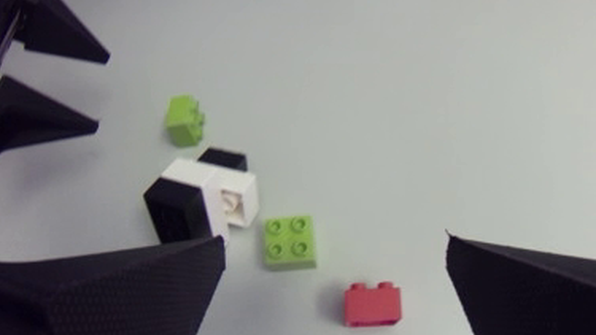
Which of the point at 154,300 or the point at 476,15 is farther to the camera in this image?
the point at 476,15

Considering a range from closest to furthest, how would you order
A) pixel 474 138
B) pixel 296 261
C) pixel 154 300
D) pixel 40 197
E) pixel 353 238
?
pixel 154 300
pixel 296 261
pixel 353 238
pixel 474 138
pixel 40 197

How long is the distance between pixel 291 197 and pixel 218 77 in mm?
155

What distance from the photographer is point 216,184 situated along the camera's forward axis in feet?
0.732

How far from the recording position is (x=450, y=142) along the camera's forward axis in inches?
10.75

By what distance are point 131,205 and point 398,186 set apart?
0.708 feet

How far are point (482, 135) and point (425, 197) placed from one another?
0.260 feet

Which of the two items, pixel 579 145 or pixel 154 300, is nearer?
pixel 154 300

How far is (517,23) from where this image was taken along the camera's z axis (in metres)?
0.344

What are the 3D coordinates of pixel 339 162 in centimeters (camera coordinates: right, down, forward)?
(3.2, -0.4, 27.7)

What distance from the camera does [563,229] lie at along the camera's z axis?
8.62 inches

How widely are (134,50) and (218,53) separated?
12.3 cm

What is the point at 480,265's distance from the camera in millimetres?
87

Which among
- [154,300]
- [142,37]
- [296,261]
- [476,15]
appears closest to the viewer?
[154,300]

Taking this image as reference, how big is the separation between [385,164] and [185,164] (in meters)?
0.146

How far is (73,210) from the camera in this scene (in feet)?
0.940

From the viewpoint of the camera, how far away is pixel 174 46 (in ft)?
1.258

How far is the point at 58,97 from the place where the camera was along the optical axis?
0.374 m

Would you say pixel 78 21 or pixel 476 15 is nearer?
pixel 78 21

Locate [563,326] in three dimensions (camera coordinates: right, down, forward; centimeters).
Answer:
(5.0, 3.2, 5.1)

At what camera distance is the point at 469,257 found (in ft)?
0.310

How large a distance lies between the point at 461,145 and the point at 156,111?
0.279 m

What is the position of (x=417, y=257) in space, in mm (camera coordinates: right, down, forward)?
(79, 62, 230)
